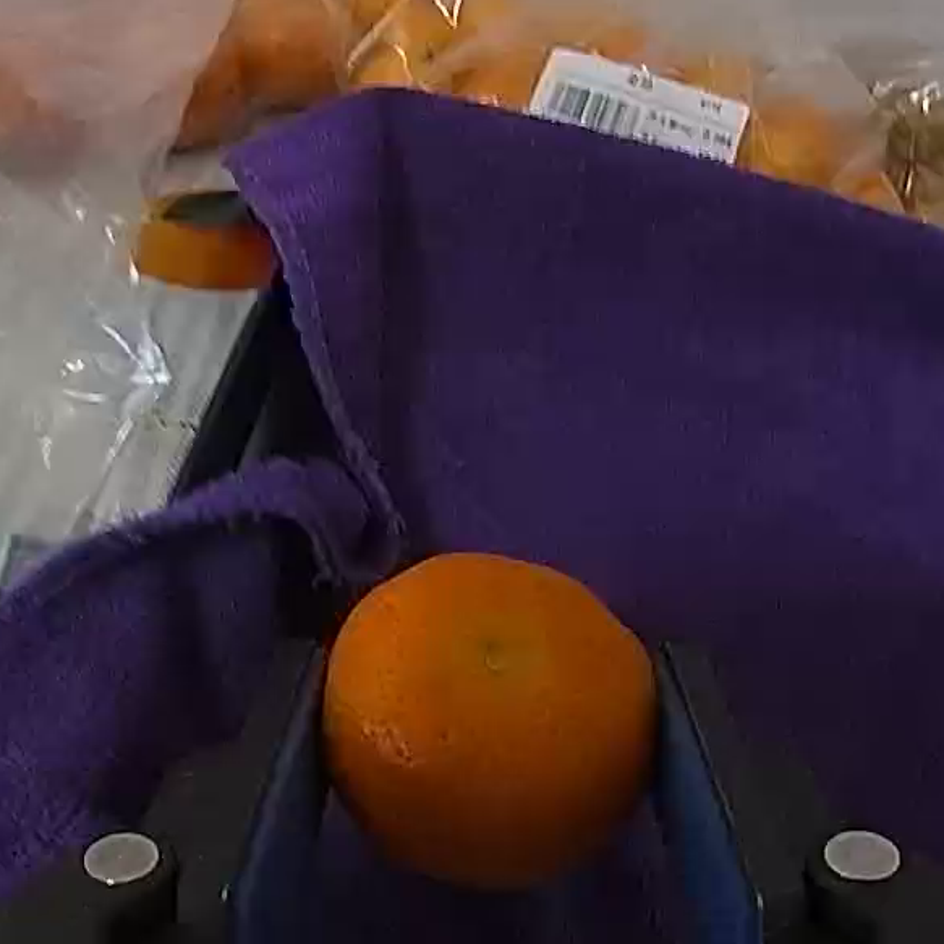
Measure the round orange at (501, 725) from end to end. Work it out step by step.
Real size ≈ 3.6 cm
Opposite edges: (326, 684), (649, 760)
Size in the image = √((649 − 326)² + (760 − 684)²) = 332 px
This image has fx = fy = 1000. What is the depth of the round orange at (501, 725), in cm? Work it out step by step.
Depth = focal length × real size / size in the image = 1000 × 3.6 / 332 = 10.8 cm
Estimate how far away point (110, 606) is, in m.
0.115
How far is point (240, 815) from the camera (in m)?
0.081
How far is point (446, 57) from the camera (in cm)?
26.2
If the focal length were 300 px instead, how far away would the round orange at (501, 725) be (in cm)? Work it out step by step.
Depth = focal length × real size / size in the image = 300 × 3.6 / 332 = 3.3 cm
